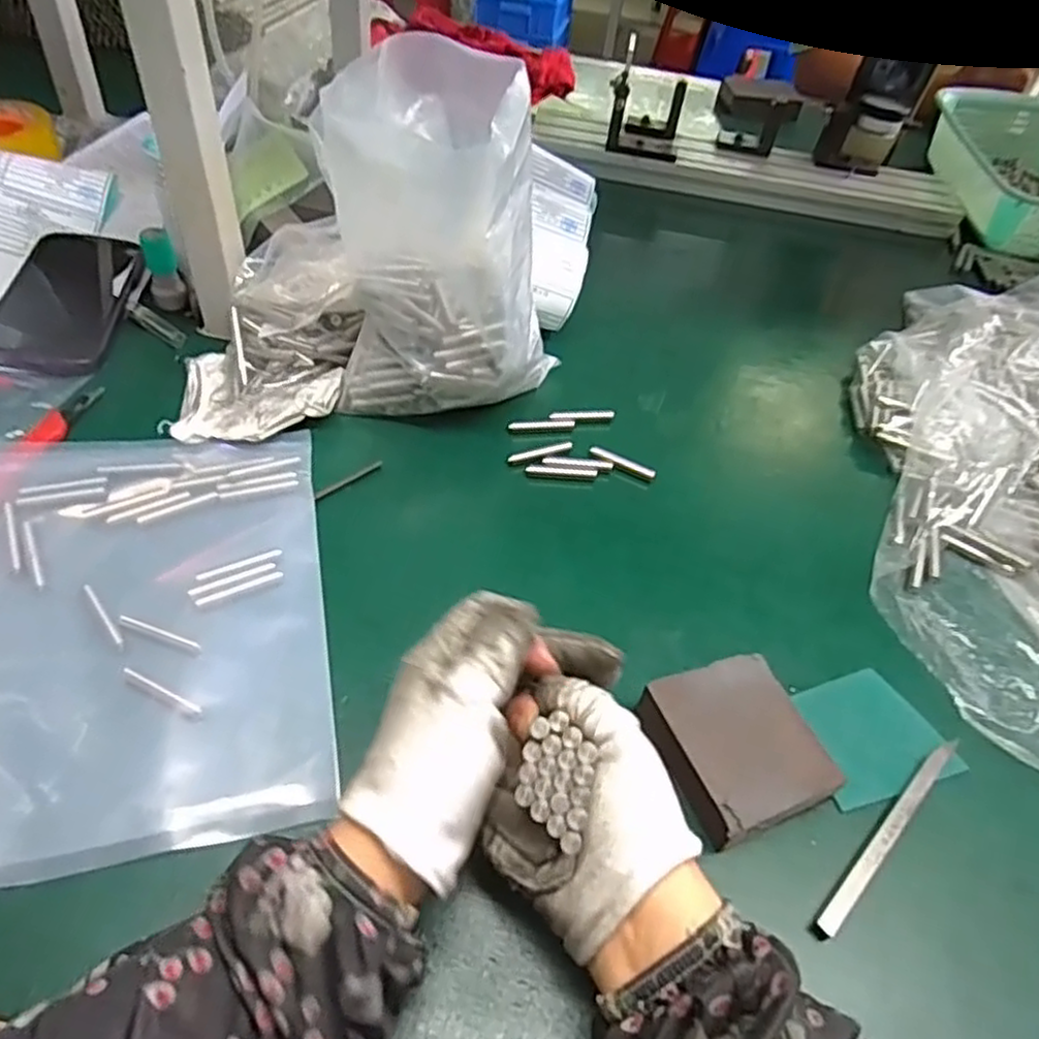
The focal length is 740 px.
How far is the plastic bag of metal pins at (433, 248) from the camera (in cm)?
47.5
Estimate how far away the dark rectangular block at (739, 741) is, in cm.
37.1
